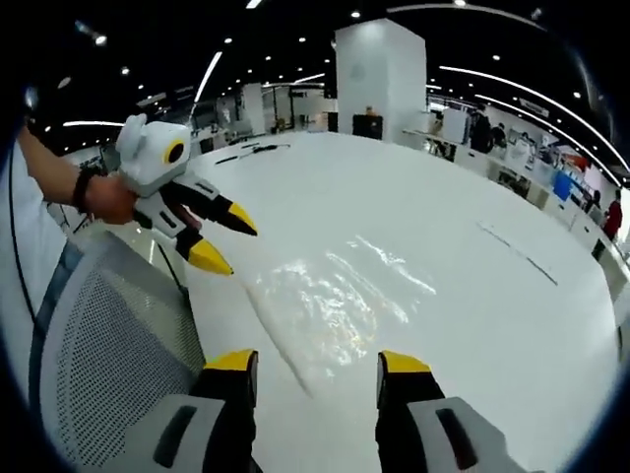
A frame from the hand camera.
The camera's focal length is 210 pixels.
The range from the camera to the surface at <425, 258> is 0.31 m.
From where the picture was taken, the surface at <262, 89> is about 4.04 m away.
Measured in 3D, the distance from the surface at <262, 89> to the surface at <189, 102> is 1.96 m.
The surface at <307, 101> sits 4.52 m from the camera.
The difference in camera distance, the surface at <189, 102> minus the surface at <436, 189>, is 3.04 m.
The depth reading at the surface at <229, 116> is 4.14 m.
